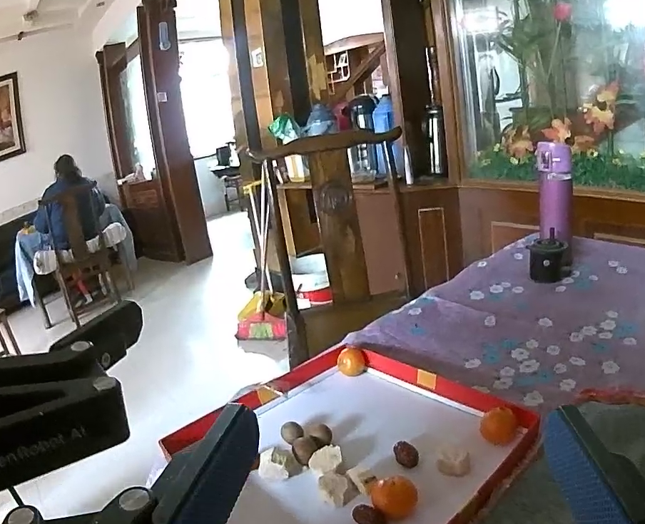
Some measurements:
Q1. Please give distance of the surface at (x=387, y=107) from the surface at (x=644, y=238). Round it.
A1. 120 centimetres

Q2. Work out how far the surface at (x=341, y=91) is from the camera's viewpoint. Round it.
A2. 231 centimetres

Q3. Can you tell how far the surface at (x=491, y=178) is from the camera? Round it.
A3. 161 centimetres

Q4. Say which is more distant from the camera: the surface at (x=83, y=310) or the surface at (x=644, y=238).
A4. The surface at (x=83, y=310)

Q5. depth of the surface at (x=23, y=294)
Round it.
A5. 309 centimetres

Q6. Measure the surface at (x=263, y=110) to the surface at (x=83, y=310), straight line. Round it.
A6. 221 centimetres

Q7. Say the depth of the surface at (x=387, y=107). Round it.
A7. 186 centimetres

